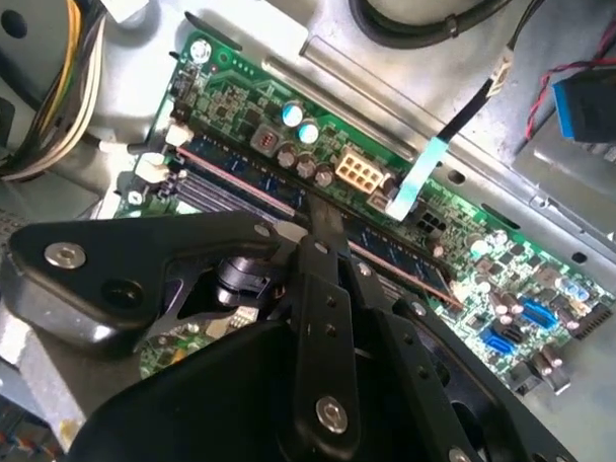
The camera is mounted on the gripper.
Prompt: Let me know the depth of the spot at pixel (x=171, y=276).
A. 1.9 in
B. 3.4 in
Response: B

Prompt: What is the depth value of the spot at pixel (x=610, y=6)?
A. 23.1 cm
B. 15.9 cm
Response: B

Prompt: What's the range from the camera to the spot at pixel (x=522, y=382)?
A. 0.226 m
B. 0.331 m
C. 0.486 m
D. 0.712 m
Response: A

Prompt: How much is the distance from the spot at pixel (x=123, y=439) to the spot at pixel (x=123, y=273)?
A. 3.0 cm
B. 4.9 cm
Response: A

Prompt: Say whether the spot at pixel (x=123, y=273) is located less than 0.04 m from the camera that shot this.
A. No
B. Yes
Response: A

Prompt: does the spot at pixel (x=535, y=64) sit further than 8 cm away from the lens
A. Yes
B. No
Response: A

